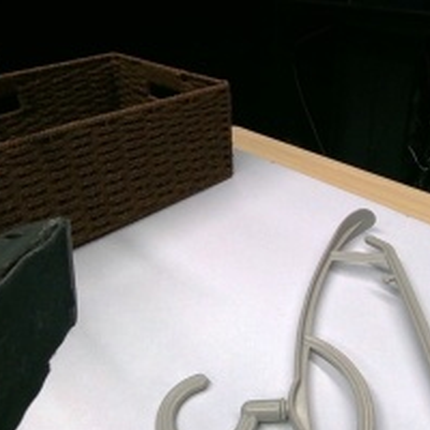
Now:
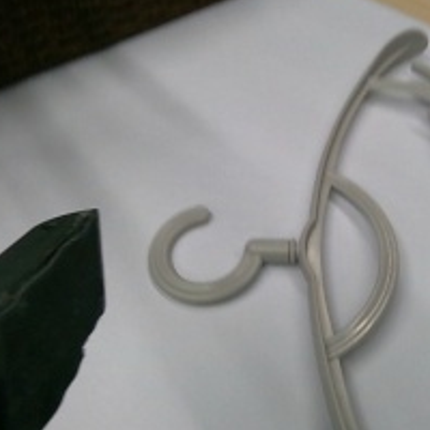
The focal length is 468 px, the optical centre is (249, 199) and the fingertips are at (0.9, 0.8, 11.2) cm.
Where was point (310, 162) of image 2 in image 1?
[290, 326]
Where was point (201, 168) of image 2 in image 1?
[197, 338]
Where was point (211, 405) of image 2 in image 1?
out of view
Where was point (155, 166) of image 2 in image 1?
[158, 339]
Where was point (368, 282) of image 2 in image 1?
out of view
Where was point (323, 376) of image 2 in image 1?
out of view
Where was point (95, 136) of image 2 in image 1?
[107, 311]
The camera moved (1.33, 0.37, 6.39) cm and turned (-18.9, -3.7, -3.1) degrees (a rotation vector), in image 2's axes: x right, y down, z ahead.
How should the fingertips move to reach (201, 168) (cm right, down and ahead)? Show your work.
Match in image 1: (197, 338)
Lens distortion: small
Without the rotation = (197, 338) rotated by (18.9, 3.7, 3.1) degrees = (226, 177)
Disparity in x = 226 - 201 = 25 px
Pixels from centre = 226 - 249 = -23 px
Depth = (focal length * move right - pixels from centre * move ahead) / disparity = (468 * 1.33 - (-23) * 6.39) / 25 = (622.44 - (-146.97)) / 25 = 769.41 / 25 = 30.8 cm
Right of the camera = (x - centre x) * depth / focal length = (201 - 249) * 30.8 / 468 = -3.2 cm
Down from the camera = (y - centre y) * depth / focal length = (168 - 199) * 30.8 / 468 = -2.0 cm
Offset = (right, down, depth) - fingertips = (-3.2, -2.0, 30.8) - (0.9, 0.8, 11.2) = (-4.1, -2.8, 19.6) cm
Is that point where the fingertips would close? no
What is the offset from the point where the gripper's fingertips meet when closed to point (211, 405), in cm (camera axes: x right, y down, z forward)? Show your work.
Match in image 1: out of view, so can't triangulate
Depth ≈ 21.1 cm
Right of the camera = (x - centre x) * depth / focal length = (211 - 249) * 21.1 / 468 = -1.7 cm
Down from the camera = (y - centre y) * depth / focal length = (405 - 199) * 21.1 / 468 = 9.3 cm
Offset = (right, down, depth) - fingertips = (-1.7, 9.3, 21.1) - (0.9, 0.8, 11.2) = (-2.6, 8.5, 9.9) cm
Is that point where the fingertips would close? no
